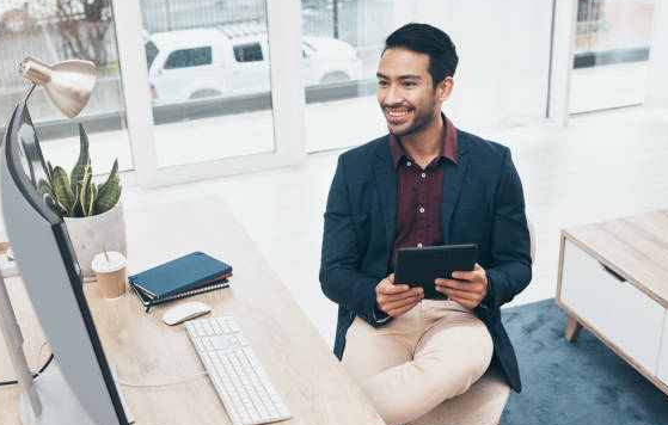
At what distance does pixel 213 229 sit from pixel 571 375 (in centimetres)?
129

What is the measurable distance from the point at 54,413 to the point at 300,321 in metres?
0.52

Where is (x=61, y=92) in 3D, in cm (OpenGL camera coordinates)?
(-61, 27, -161)

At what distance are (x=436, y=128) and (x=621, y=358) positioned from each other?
1.18m

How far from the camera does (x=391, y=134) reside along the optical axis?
5.97 feet

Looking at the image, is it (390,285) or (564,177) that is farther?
(564,177)

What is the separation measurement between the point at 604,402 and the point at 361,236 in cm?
103

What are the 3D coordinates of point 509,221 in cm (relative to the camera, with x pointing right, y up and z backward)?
(43, -2, -176)

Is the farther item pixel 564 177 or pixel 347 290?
pixel 564 177

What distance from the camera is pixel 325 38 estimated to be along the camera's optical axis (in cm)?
448

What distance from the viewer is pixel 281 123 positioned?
4.36 m

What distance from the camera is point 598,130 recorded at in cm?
499

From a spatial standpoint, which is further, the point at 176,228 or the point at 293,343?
the point at 176,228

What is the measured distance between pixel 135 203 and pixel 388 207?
8.11ft

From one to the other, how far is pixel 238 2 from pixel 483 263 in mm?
2747

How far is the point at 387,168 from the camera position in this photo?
181 centimetres

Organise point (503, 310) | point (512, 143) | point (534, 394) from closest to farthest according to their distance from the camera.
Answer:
point (534, 394)
point (503, 310)
point (512, 143)

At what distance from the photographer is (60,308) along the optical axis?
3.20 ft

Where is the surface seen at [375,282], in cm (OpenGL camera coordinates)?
(10, -17, -175)

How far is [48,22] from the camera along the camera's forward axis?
3.78 metres

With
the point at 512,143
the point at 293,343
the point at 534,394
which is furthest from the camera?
the point at 512,143

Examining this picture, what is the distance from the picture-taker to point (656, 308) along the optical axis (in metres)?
2.10

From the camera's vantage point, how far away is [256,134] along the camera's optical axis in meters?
4.40
